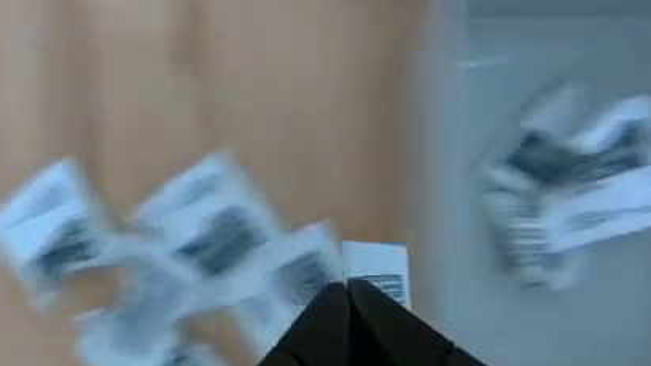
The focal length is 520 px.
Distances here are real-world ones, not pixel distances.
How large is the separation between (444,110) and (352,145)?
0.04m

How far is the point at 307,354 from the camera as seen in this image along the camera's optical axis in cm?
6.9

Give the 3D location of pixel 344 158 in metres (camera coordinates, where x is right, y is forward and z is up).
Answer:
(0.008, 0.221, 0.010)

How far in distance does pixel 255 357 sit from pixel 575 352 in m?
0.15

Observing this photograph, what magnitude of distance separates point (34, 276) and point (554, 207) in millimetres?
226

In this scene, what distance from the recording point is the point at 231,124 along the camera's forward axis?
216 millimetres

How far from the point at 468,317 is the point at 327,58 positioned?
0.13 meters

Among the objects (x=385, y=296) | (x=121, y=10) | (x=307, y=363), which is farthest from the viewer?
(x=121, y=10)

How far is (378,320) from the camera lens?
0.08 m

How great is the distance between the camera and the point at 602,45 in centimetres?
22.5

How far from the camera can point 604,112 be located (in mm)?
228

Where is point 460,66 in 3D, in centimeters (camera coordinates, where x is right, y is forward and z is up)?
(5.6, 22.1, 4.9)

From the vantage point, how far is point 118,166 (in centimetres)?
21.4

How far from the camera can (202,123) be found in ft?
0.71

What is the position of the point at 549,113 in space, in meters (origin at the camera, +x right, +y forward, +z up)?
(0.095, 0.225, 0.029)

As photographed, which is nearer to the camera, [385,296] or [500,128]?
[385,296]

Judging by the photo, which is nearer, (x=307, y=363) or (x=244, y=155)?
(x=307, y=363)

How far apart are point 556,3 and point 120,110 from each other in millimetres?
180

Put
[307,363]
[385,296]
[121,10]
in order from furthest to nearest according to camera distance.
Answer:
[121,10]
[385,296]
[307,363]

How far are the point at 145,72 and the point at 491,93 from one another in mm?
145

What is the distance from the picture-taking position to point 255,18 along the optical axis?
213 millimetres

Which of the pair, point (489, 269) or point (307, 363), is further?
point (489, 269)

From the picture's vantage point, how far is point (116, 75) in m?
0.21
